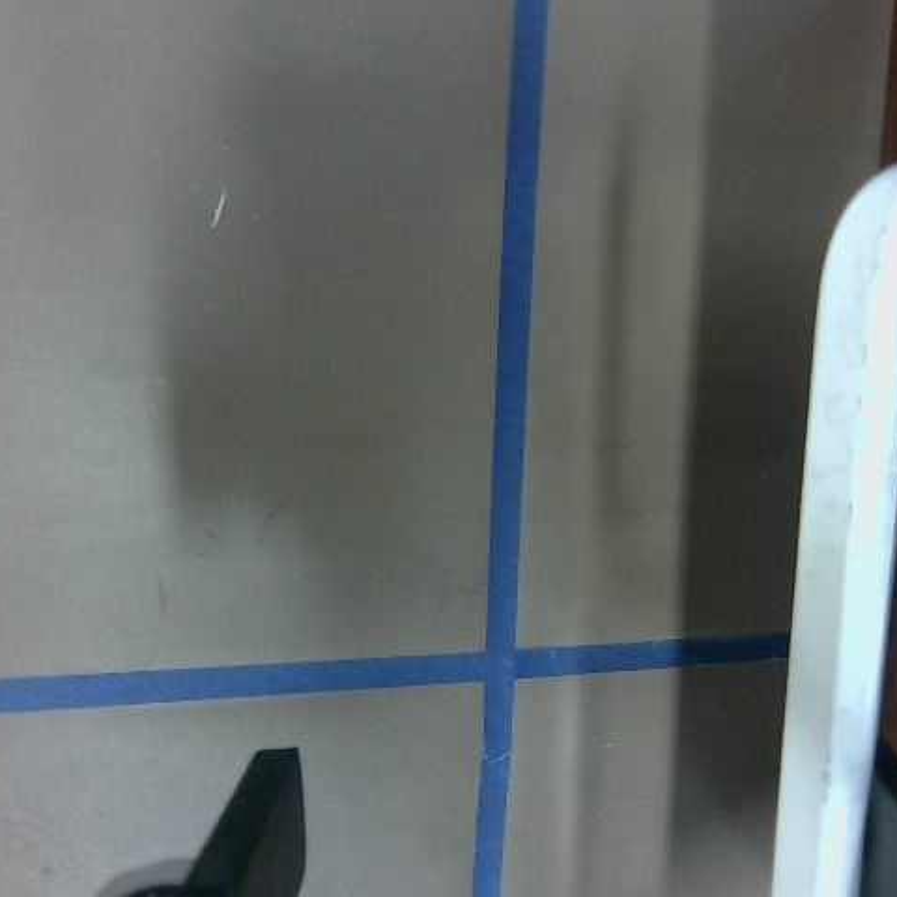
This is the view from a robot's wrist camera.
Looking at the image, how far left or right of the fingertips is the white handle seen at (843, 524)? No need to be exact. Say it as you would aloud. right: forty-three millimetres
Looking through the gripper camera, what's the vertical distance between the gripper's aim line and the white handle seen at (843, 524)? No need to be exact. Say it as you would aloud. up: forty-nine millimetres
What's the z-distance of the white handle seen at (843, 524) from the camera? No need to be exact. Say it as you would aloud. one hundred thirty-six millimetres
